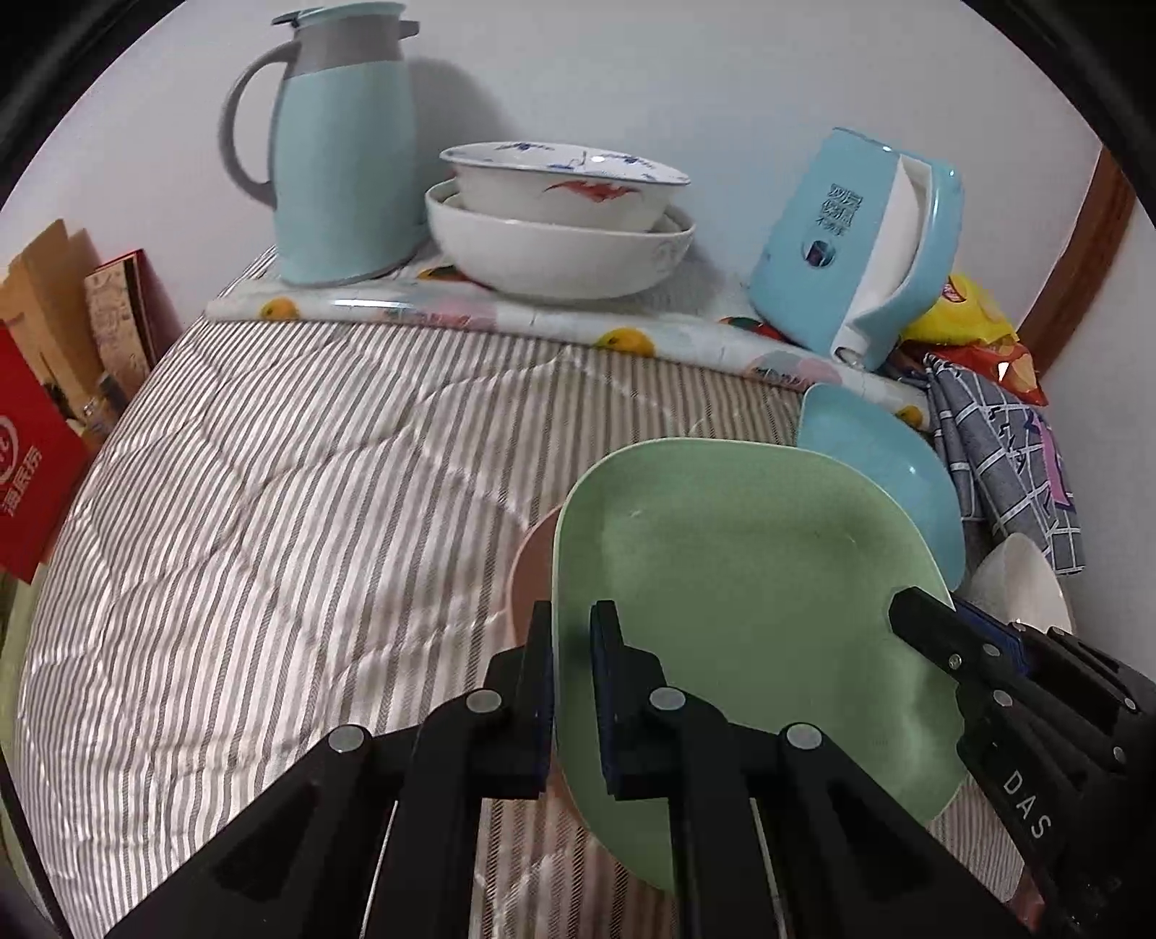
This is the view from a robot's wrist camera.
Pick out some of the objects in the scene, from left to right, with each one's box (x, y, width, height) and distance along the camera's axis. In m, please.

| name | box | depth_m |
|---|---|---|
| white bowl | [426, 181, 269, 119] | 0.226 |
| white bowl | [441, 142, 248, 90] | 0.203 |
| blue plate | [796, 384, 169, 205] | 0.263 |

